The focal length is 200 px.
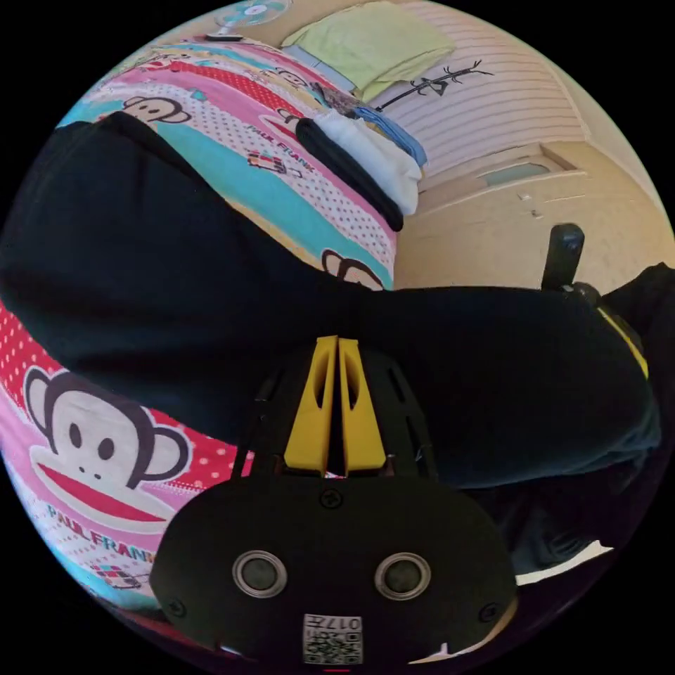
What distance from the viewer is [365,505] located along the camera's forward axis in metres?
0.044

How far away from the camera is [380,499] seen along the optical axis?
0.045 metres

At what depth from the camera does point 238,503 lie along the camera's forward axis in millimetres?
42

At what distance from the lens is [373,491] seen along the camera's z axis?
0.156 feet

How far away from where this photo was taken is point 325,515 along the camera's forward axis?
4.2 cm

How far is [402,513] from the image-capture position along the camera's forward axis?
41 mm

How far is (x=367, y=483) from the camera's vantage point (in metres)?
0.050

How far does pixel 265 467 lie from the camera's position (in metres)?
0.058

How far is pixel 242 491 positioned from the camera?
0.150ft
